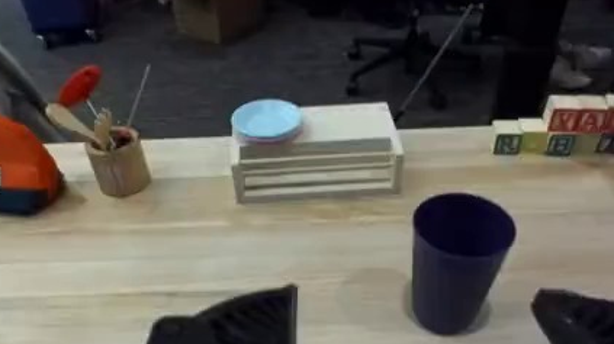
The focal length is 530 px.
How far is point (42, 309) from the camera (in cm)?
49.0
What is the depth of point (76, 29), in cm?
312.0
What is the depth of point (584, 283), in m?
0.488
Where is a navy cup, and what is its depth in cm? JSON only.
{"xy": [462, 261], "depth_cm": 37.2}
